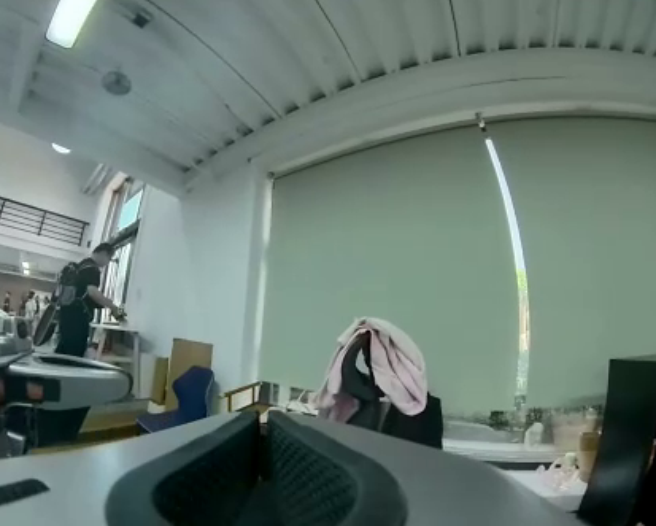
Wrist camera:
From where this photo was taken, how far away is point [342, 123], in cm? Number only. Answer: 178.7
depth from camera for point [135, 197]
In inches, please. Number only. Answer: 159.7
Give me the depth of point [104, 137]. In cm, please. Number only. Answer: 159.2
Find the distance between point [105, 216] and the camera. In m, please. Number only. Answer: 4.667
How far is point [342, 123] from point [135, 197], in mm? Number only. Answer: 4752
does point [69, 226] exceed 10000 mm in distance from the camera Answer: no
